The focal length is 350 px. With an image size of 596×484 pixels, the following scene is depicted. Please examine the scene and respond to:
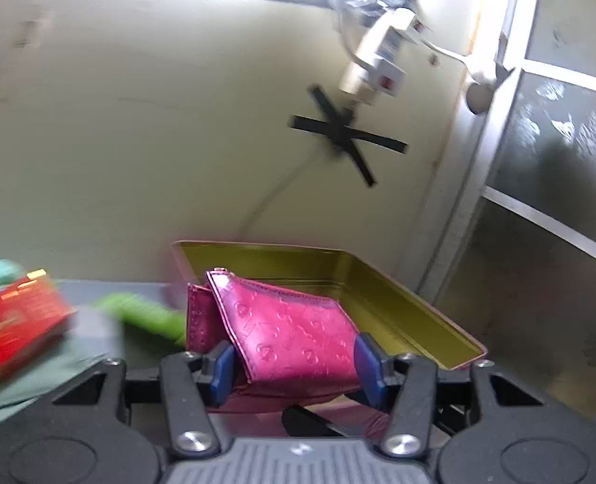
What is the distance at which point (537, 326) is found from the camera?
0.463 meters

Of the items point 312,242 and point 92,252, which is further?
point 312,242

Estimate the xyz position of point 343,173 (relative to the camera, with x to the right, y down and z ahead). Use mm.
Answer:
(66, -100, 511)

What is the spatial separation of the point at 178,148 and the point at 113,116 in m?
0.088

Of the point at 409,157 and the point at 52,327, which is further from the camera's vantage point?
the point at 409,157

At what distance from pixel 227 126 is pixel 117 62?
15.7 centimetres

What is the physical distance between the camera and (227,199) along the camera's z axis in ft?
1.477

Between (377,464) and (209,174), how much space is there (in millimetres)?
411

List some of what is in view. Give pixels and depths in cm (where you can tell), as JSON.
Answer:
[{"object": "folded pale green cloth", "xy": [0, 394]}, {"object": "red carton", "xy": [12, 321], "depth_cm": 19.8}, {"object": "glossy pink wallet", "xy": [288, 337]}, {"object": "open tin box", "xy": [406, 304], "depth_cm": 45.7}]

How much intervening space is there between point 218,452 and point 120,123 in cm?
38.8

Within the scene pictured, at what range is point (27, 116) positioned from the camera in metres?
0.295

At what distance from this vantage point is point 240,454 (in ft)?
0.187

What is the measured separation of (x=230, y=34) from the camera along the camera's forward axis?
0.363 m

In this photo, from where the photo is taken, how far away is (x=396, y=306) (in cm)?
47.1

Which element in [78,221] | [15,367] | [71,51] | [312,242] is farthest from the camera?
[312,242]

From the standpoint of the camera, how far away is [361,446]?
0.195 ft

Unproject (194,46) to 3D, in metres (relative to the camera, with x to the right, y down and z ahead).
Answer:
(-0.117, -0.225, 0.352)

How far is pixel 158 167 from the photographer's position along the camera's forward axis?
1.294ft
